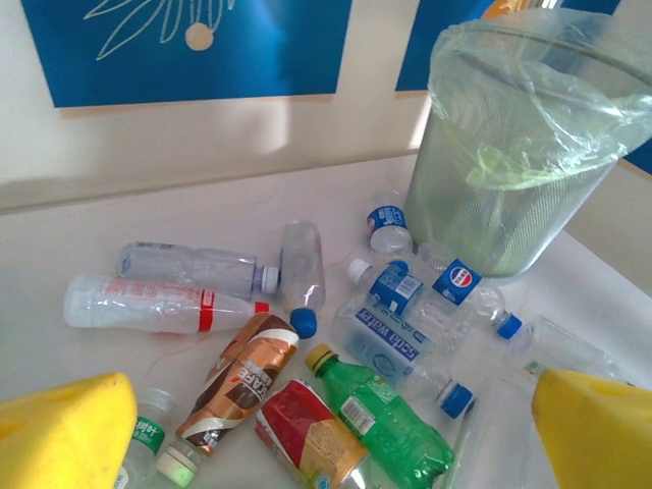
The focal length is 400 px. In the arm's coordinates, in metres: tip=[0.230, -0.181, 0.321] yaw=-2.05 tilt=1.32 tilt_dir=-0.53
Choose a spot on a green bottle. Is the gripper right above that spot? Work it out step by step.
Green bottle: at (382, 418)
Going straight down, the gripper lands: below the image
Error right in the image ≈ 0.089 m
Error up in the image ≈ 0.119 m
Image right, in the arm's axes = (cos(yaw), sin(yaw)) = (cos(-2.05), sin(-2.05)) = (-0.461, -0.887)
Image up, in the arm's axes = (-sin(yaw), cos(yaw)) = (0.887, -0.461)
Move = error right × image right + error up × image up = 0.089 × (-0.461, -0.887) + 0.119 × (0.887, -0.461) = (0.065, -0.134) m
Target = tip + move = (0.230, -0.181) + (0.065, -0.134) = (0.295, -0.315) m
Length of the move = √(0.065² + (-0.134)²) = 0.149 m
Lined up (within 0.02 m)? 0.149 ≥ 0.02, so no
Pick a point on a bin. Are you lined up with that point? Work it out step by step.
Bin: at (489, 204)
Going straight down, the gripper lands: below the image
Error right in the image ≈ 0.222 m
Error up in the image ≈ 0.350 m
Image right, in the arm's axes = (cos(yaw), sin(yaw)) = (cos(-2.05), sin(-2.05)) = (-0.461, -0.887)
Image up, in the arm's axes = (-sin(yaw), cos(yaw)) = (0.887, -0.461)
Move = error right × image right + error up × image up = 0.222 × (-0.461, -0.887) + 0.350 × (0.887, -0.461) = (0.208, -0.358) m
Target = tip + move = (0.230, -0.181) + (0.208, -0.358) = (0.438, -0.539) m
Length of the move = √(0.208² + (-0.358)²) = 0.414 m
Lined up (within 0.02 m)? 0.414 ≥ 0.02, so no
